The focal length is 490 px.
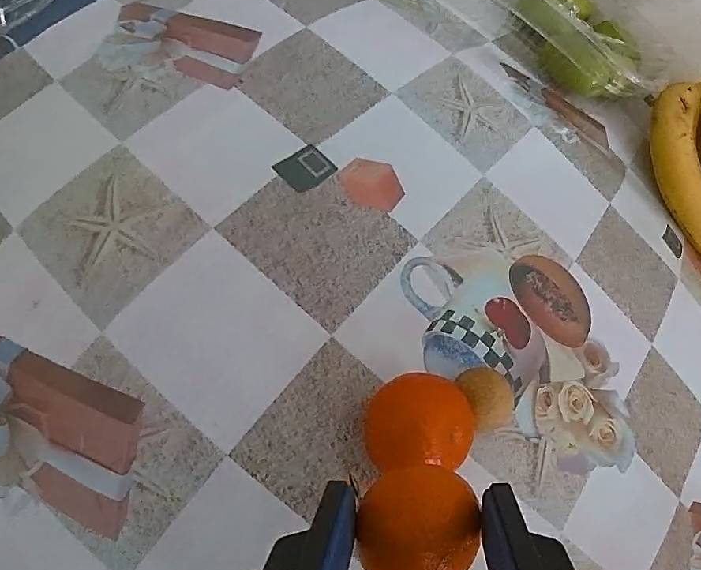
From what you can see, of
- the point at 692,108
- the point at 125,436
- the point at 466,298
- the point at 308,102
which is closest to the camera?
the point at 125,436

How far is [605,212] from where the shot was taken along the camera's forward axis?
0.864 ft

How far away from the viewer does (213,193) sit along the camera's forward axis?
201mm

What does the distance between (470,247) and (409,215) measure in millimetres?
33

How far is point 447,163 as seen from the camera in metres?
0.242

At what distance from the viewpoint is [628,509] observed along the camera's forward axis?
19.2cm

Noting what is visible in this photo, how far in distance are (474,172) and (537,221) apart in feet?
0.139

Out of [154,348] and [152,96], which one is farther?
[152,96]

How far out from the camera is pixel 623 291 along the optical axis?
243mm

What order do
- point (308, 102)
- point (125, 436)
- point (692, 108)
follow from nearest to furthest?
point (125, 436), point (308, 102), point (692, 108)

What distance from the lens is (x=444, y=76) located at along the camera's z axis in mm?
267

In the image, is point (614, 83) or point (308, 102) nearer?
point (308, 102)

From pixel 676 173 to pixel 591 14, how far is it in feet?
0.534

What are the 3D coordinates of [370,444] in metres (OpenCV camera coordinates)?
(0.006, 0.053, 0.158)

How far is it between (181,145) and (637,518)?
0.931 feet

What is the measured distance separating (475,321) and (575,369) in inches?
2.28

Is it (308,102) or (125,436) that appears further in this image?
(308,102)

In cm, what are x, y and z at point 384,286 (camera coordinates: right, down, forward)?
(1.4, 0.1, 20.4)

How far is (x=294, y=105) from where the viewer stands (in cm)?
23.1

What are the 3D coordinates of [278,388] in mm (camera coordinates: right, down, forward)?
(-27, 37, 176)

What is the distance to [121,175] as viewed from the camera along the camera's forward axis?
0.194m

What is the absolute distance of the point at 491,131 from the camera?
26.0 centimetres

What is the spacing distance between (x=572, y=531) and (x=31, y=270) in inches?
10.20
